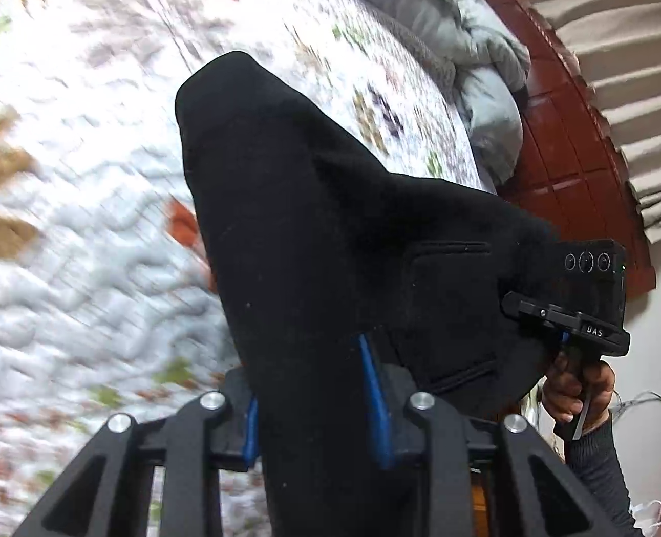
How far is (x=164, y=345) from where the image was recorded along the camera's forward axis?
0.135 m

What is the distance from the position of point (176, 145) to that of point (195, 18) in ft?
0.470

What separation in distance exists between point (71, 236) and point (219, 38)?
7.99 inches

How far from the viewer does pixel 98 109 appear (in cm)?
12.2

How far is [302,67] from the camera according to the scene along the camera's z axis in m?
0.274

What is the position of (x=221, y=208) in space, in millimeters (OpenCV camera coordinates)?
(-36, -20, 98)

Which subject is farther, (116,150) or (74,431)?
(116,150)

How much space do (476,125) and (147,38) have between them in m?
0.750

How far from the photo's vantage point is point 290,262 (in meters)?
0.098

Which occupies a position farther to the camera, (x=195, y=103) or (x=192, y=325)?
(x=192, y=325)

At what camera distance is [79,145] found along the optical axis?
0.113m

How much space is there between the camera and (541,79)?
87.0cm

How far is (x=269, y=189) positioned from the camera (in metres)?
0.099

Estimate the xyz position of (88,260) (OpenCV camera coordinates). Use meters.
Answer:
(-0.110, -0.004, 0.113)

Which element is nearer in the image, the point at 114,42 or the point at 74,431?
the point at 74,431

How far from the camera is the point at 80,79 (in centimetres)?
11.2

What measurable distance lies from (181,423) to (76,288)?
0.304 feet

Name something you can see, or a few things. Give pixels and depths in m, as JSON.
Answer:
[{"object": "quilt", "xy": [58, 248], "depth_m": 0.101}]
